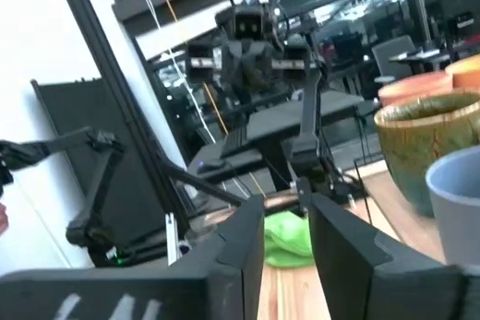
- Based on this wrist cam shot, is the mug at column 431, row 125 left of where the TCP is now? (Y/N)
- N
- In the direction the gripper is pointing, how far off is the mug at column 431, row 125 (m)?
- 0.160 m
